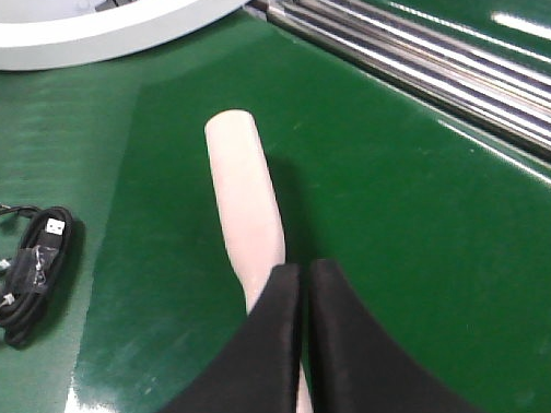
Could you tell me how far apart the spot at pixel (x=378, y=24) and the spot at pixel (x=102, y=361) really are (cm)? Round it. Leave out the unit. 39
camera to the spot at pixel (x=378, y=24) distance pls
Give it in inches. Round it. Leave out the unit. 21
